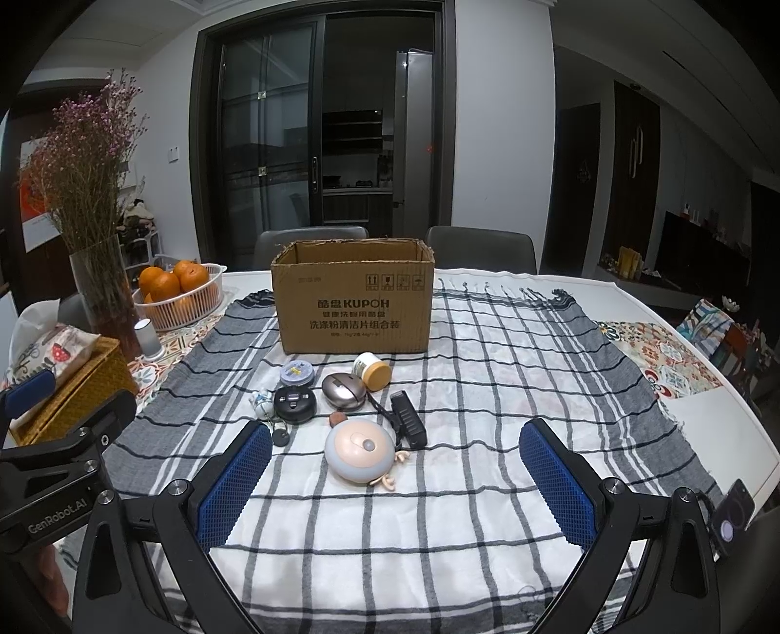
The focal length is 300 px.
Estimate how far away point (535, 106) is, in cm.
117.1
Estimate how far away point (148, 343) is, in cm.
42.3
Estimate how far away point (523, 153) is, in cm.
133.3
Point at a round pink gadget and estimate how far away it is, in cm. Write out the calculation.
Position in the image: (359, 451)
Edge pixels: (324, 446), (397, 457)
Size in the image = sqrt((397 - 324)^2 + (457 - 446)^2) = 74 px
True size: about 7.3 cm
Distance from the camera = focal length * true size / size in the image = 300 * 7.3 / 74 = 29.6 cm
